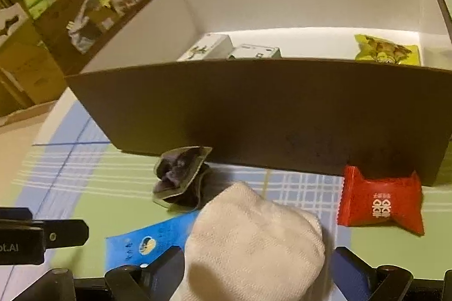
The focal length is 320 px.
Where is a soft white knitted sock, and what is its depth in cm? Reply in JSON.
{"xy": [255, 253], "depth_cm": 18.3}
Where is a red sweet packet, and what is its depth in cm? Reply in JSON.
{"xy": [368, 201], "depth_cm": 22.3}
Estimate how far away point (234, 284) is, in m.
0.18
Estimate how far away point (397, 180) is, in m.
0.22
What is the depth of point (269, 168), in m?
0.29
